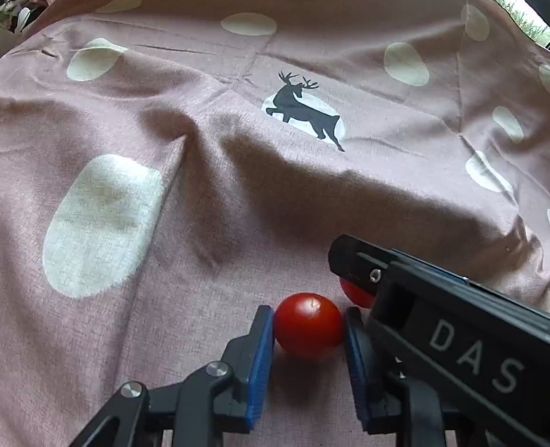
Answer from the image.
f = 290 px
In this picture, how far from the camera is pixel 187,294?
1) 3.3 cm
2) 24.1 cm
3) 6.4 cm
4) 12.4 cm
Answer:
4
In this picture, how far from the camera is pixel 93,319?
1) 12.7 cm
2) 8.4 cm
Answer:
2
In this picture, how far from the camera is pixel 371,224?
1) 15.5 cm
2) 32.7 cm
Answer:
1
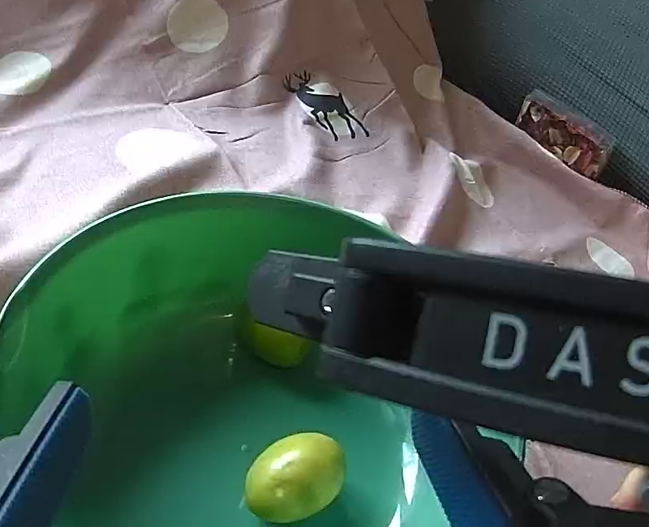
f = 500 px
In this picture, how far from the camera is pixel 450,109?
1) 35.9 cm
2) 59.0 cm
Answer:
2
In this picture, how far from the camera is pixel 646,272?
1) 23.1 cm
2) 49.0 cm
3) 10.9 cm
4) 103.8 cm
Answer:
2
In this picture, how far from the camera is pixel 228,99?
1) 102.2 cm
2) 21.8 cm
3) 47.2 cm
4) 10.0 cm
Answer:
3
